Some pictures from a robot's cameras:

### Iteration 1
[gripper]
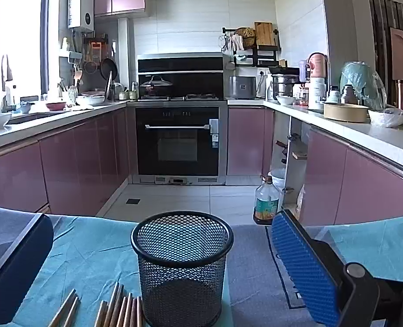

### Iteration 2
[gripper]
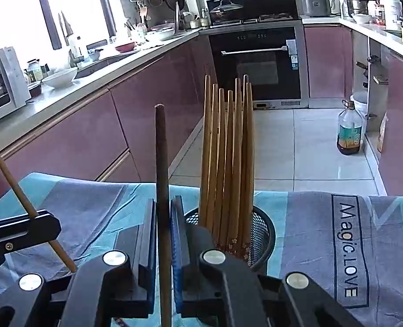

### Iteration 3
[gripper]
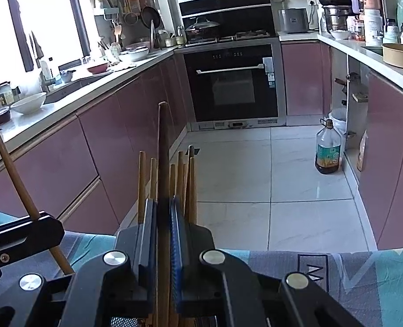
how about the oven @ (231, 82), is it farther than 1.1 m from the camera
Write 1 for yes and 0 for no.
1

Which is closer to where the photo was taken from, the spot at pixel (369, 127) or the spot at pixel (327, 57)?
the spot at pixel (369, 127)

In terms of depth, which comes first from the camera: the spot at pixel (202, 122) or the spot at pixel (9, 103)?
the spot at pixel (9, 103)

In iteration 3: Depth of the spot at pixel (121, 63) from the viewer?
roughly 1.91 m

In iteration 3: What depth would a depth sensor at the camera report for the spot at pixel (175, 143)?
roughly 2.27 m

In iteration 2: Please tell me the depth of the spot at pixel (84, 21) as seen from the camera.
roughly 1.83 m

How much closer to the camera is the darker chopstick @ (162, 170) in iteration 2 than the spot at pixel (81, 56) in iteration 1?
2.21 m

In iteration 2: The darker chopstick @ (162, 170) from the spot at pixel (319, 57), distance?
roughly 2.30 m

